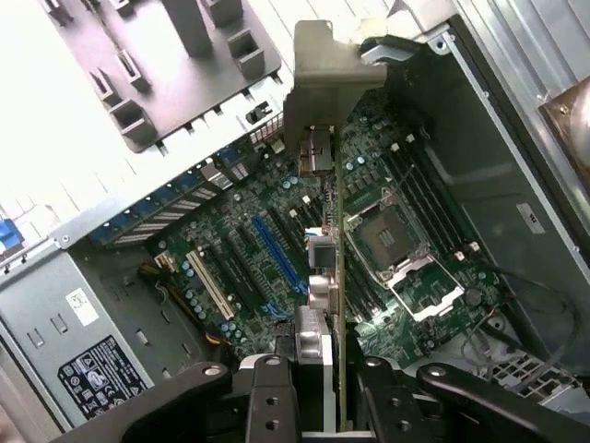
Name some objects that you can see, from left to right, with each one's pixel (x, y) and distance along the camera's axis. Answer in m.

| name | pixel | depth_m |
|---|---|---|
| black plastic panel | [177, 61] | 0.426 |
| black cable | [487, 350] | 0.441 |
| metal computer case | [503, 193] | 0.328 |

